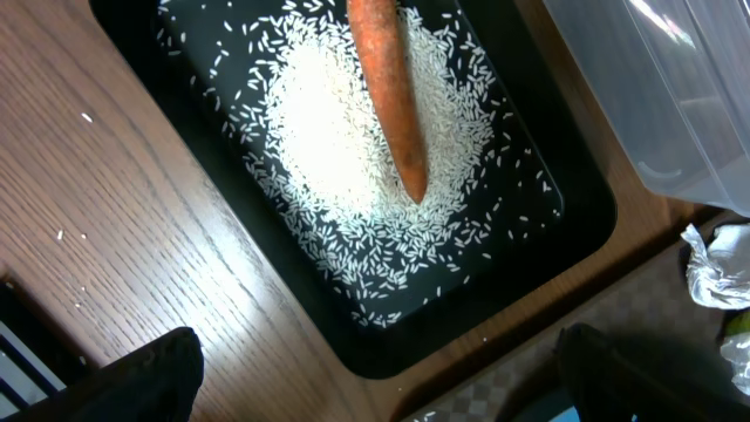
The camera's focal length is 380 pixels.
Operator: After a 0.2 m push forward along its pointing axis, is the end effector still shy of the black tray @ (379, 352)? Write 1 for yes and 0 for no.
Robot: 0
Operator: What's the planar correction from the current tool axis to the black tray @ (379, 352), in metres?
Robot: 0.001 m right and 0.121 m down
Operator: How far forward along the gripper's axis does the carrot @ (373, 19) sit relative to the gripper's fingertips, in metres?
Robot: Around 0.158 m
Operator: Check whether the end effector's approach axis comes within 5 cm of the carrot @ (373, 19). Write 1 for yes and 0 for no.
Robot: 0
